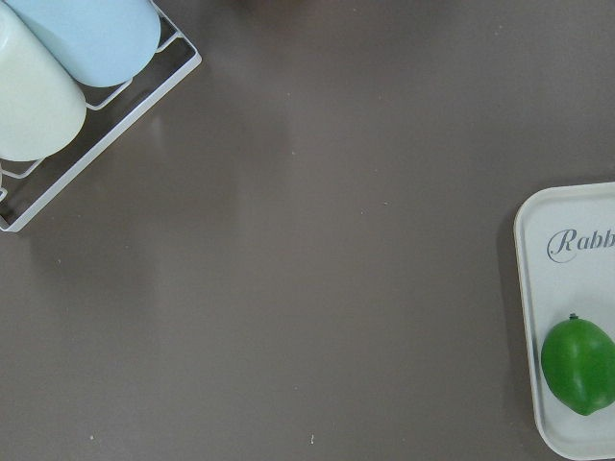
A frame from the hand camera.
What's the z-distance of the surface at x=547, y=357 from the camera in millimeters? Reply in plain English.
The estimated depth of the surface at x=547, y=357 from the camera is 350 mm.

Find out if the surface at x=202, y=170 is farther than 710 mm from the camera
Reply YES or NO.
NO

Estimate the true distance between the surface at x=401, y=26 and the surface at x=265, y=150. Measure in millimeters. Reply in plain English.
Measured in 3D, the distance from the surface at x=401, y=26 to the surface at x=265, y=150 is 162 mm.

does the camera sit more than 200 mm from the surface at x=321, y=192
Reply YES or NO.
YES

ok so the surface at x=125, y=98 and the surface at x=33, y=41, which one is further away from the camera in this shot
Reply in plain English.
Of the surface at x=125, y=98 and the surface at x=33, y=41, the one sitting further away is the surface at x=125, y=98.

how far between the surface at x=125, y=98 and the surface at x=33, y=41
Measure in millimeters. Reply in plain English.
The distance from the surface at x=125, y=98 to the surface at x=33, y=41 is 135 mm.

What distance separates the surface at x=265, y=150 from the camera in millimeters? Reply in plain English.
The surface at x=265, y=150 sits 392 mm from the camera.

